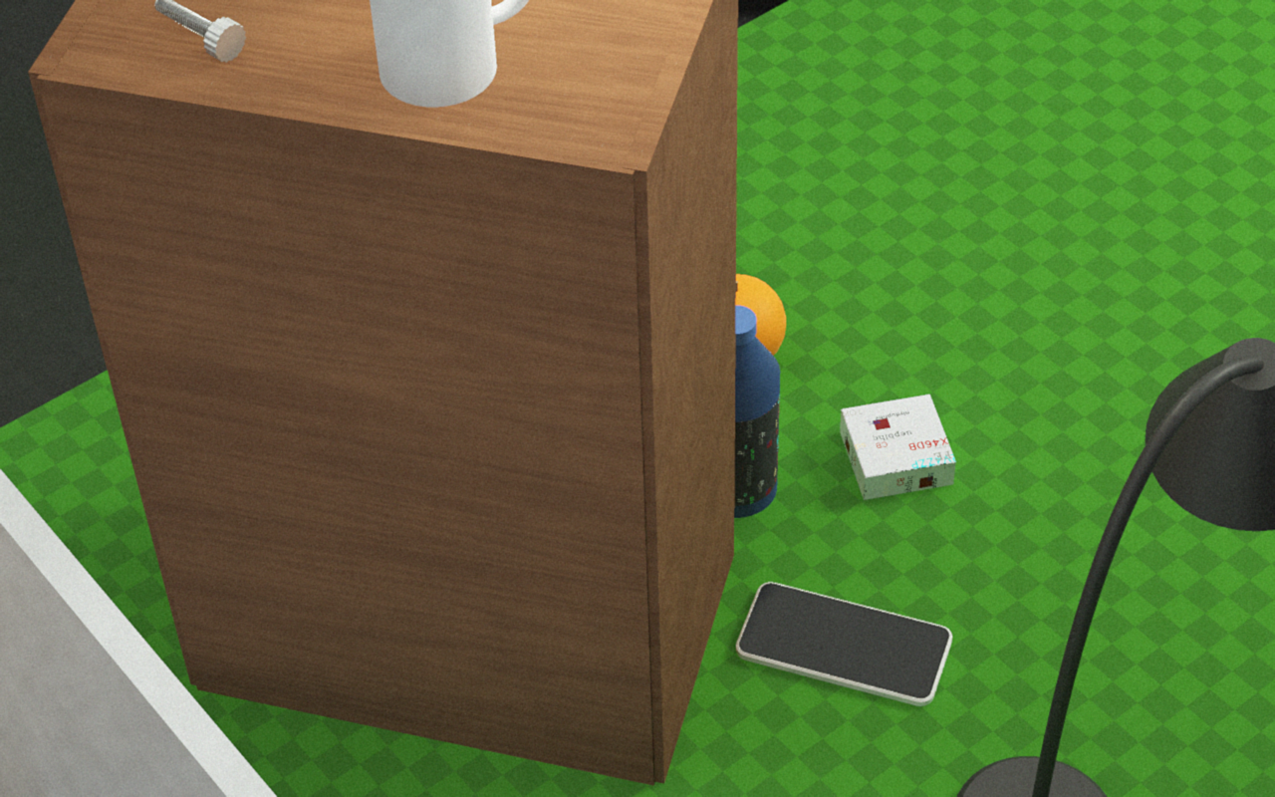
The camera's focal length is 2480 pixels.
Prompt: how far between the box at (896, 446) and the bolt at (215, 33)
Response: approximately 0.76 m

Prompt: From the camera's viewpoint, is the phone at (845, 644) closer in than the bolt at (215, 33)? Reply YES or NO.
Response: NO

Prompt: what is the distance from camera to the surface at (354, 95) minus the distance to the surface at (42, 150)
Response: approximately -2.02 m

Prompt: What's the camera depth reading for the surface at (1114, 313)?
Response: approximately 2.12 m

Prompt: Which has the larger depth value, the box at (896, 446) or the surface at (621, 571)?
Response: the box at (896, 446)

